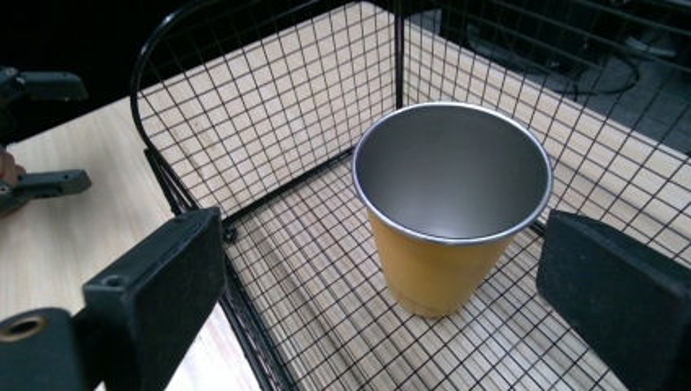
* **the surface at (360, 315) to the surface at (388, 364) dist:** 0.036 meters.
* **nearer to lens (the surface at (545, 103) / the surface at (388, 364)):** The surface at (388, 364).
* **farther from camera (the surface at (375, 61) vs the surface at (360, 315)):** The surface at (375, 61).
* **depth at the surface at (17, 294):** 0.279 meters.
